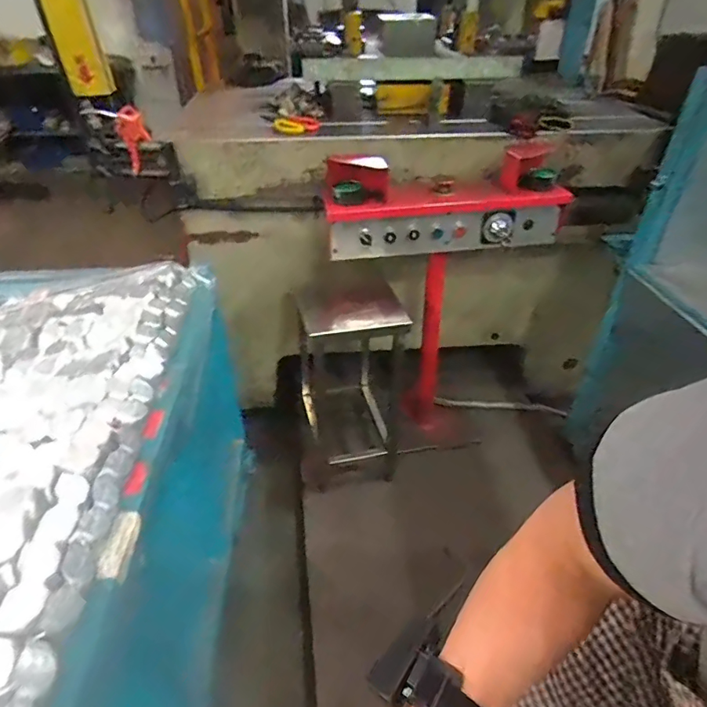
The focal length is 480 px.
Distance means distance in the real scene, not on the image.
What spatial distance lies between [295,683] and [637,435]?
43.99 inches

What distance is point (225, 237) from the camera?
1.285 meters

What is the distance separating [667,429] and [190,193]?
1.114 m

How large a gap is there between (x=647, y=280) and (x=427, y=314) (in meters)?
0.546

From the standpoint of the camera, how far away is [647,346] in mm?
1360

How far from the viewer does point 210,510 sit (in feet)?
3.952

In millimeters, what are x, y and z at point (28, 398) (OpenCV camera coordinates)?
(-522, 72, 772)

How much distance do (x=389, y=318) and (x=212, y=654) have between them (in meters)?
0.832

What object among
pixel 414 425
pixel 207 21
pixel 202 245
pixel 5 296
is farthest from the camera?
pixel 207 21

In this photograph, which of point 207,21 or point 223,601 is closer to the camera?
point 223,601

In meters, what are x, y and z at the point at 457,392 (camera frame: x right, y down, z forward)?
(0.413, 0.154, 1.909)

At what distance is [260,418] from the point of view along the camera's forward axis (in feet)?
5.166

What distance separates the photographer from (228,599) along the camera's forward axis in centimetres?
114.0

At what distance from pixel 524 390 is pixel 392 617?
95.3 centimetres

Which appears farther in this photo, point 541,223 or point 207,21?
point 207,21

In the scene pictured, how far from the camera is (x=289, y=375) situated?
1556mm

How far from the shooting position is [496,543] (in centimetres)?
135.5

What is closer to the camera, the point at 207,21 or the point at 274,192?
the point at 274,192

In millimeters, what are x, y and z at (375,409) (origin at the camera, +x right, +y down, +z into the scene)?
(67, 175, 1496)

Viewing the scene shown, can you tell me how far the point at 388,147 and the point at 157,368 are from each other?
81.8cm

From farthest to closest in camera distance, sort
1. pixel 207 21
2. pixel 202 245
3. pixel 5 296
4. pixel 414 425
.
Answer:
pixel 207 21 → pixel 414 425 → pixel 202 245 → pixel 5 296

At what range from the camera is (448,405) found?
152.0cm

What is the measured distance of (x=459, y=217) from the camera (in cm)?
111.2
